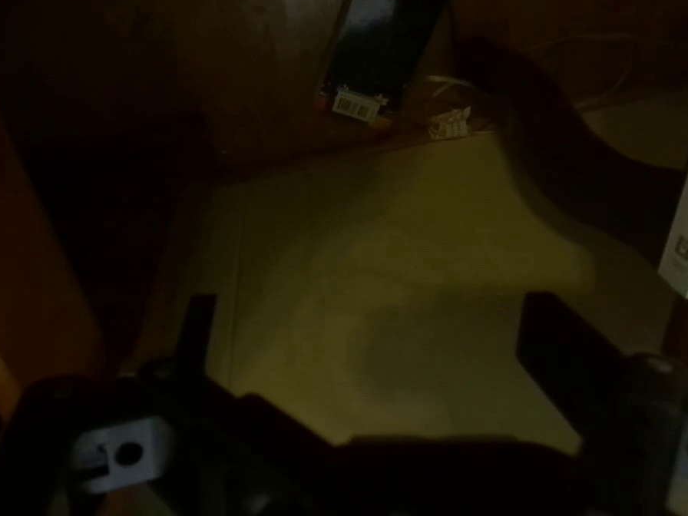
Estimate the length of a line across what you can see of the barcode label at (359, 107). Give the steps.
Physical span ≈ 5.9 cm
Opposite edges: (334, 100), (377, 113)
Span in the image = √((377 - 334)² + (113 - 100)²) = 45 px
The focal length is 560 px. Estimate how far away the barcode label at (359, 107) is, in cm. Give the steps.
Distance from the camera = focal length × physical span / span in the image = 560 × 5.9 / 45 = 73.4 cm
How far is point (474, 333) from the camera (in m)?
0.457
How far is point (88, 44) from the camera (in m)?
0.724
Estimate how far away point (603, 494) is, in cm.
7.3
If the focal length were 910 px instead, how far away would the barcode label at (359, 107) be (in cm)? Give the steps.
Distance from the camera = focal length × physical span / span in the image = 910 × 5.9 / 45 = 119.3 cm
